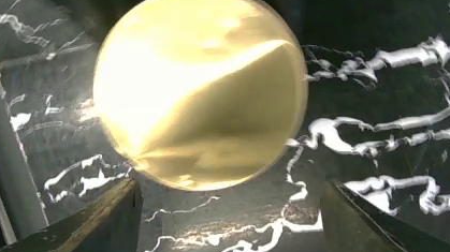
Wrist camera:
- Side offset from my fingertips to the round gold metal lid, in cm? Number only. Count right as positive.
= -1.1
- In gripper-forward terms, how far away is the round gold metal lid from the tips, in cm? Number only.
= 3.5
